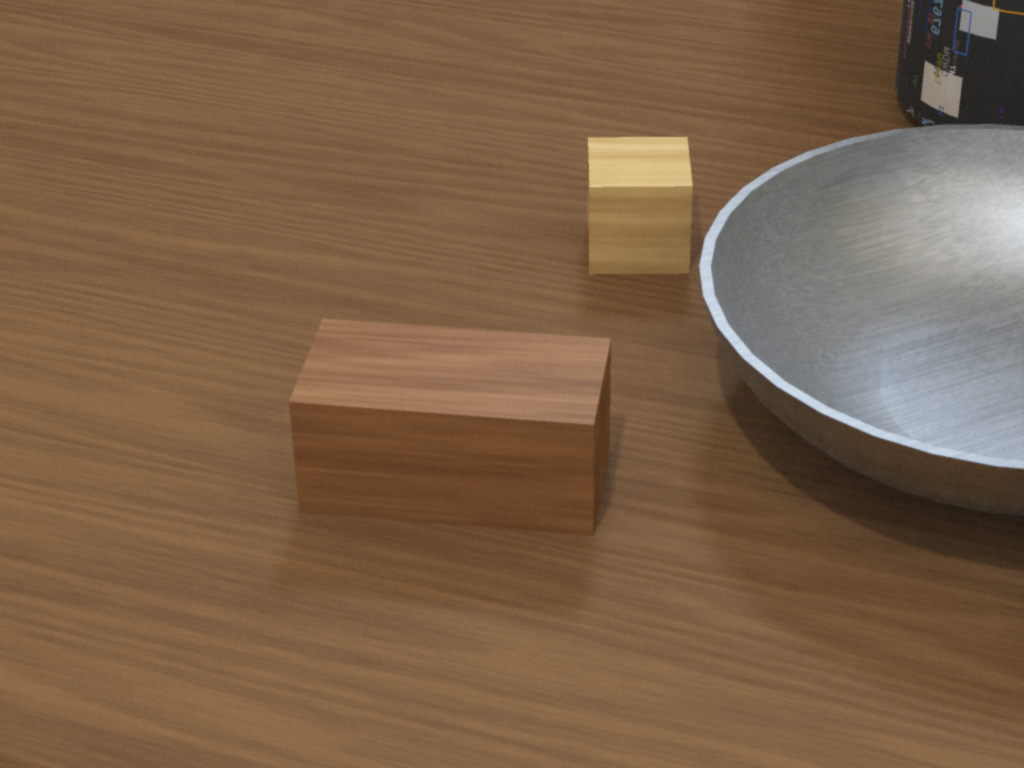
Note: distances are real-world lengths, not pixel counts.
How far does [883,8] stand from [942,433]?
274 millimetres

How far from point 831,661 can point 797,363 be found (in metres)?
0.111

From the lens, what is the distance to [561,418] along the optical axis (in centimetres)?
53.0

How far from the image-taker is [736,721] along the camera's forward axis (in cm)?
49.2

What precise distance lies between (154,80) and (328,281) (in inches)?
6.04

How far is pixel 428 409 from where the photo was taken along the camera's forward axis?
53.4 cm

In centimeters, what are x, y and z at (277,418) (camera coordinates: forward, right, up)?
(59.3, -6.5, -1.0)

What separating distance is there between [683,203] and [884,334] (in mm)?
72

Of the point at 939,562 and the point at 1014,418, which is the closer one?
the point at 939,562

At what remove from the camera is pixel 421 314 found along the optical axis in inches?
24.98

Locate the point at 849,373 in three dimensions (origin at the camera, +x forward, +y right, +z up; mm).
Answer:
(598, 94, 3)

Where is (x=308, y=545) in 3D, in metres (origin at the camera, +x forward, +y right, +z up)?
(0.547, -0.052, -0.041)

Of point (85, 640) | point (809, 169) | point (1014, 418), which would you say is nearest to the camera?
point (85, 640)

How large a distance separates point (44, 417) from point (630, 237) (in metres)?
0.180

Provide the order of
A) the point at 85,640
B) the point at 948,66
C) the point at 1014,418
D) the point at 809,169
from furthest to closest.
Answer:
1. the point at 948,66
2. the point at 809,169
3. the point at 1014,418
4. the point at 85,640

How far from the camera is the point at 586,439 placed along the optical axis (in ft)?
1.741

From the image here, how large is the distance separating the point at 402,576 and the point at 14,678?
0.319 ft

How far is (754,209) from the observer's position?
23.94 inches

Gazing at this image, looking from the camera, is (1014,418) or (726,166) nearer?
(1014,418)

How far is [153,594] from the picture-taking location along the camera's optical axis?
0.532 meters

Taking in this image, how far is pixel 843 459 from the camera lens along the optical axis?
53.0cm

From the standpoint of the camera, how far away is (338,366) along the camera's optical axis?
550 mm

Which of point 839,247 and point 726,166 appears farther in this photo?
point 726,166
